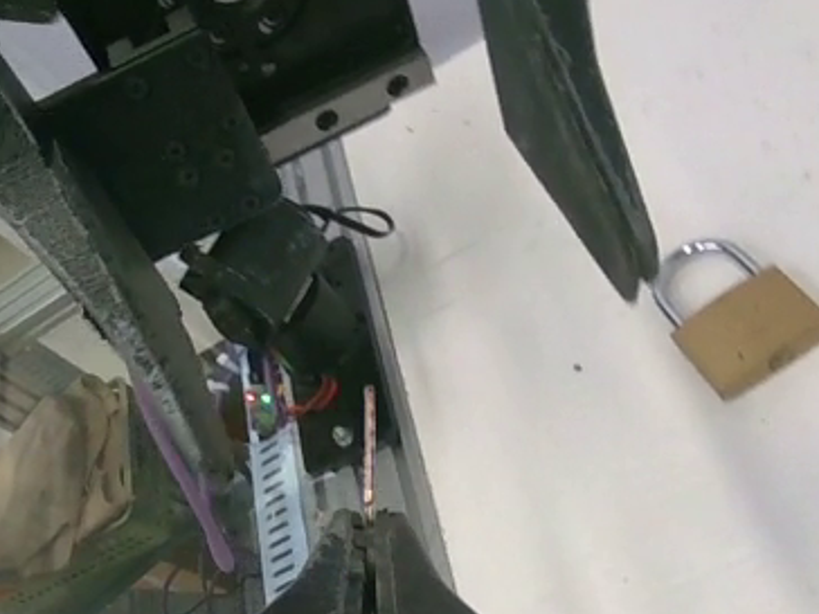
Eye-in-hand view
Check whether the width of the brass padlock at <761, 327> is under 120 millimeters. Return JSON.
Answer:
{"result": true}
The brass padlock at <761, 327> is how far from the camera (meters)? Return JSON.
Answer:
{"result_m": 0.456}
